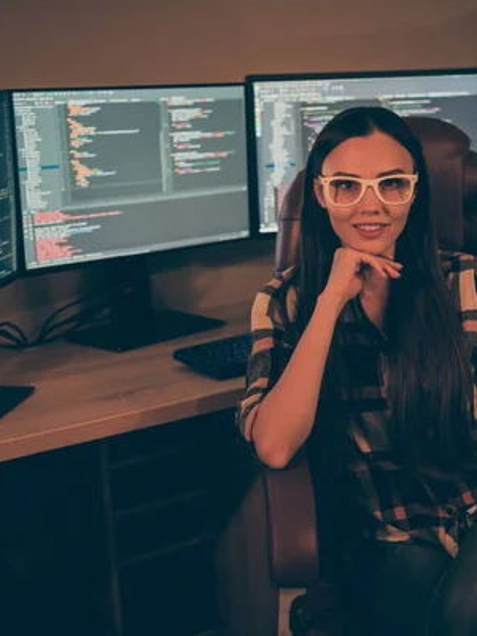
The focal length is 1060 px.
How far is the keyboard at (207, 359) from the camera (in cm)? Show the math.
Edges: (172, 356), (252, 338)
Real size ≈ 14.6 cm
Size in pixels = √((252 - 172)² + (356 - 338)²) = 82 px
Distance = focal length × real size / size in pixels = 1060 × 14.6 / 82 = 188.7 cm
